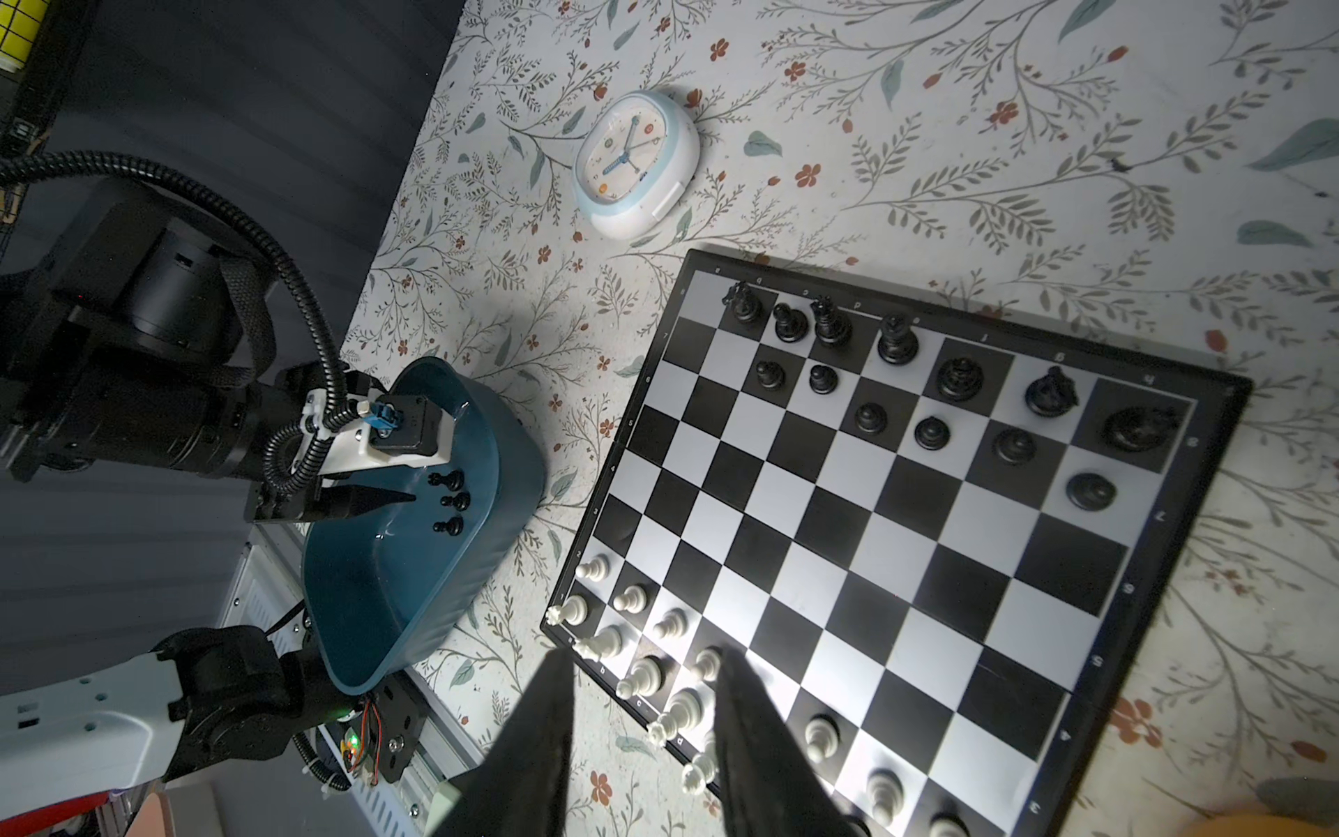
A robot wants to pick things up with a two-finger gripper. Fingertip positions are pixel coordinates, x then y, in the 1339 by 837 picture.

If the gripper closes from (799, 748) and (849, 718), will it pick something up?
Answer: Yes

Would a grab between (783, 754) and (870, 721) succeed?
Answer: Yes

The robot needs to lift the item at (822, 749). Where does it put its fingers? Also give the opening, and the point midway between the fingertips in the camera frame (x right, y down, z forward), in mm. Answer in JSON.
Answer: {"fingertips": [[799, 750], [849, 718]], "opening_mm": 32, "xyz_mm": [91, 158, 241]}

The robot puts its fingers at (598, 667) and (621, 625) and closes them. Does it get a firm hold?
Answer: Yes

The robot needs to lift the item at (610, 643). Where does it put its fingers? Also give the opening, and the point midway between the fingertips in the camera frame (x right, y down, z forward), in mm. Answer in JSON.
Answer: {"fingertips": [[592, 623], [623, 661]], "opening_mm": 32, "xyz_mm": [-26, 144, 308]}

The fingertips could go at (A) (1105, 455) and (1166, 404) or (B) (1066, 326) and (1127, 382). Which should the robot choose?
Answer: A

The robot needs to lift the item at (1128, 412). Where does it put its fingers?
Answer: [[1100, 462], [1174, 400]]

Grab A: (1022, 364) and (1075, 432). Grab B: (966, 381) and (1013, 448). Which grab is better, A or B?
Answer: A

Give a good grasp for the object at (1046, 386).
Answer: [[1037, 425], [1052, 363]]

